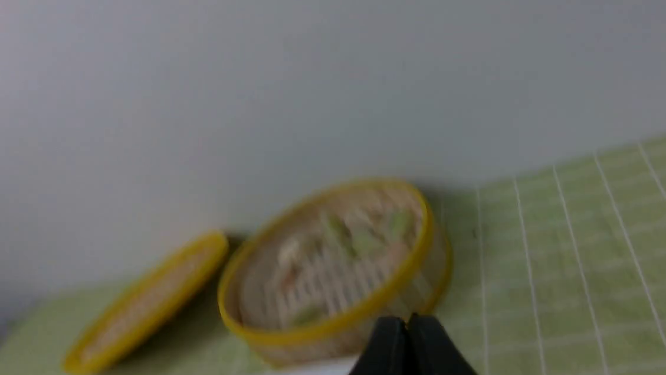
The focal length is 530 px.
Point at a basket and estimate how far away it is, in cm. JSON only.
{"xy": [379, 292], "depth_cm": 49.3}
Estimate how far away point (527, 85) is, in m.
0.58
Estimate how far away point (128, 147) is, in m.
0.71
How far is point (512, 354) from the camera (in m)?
0.46
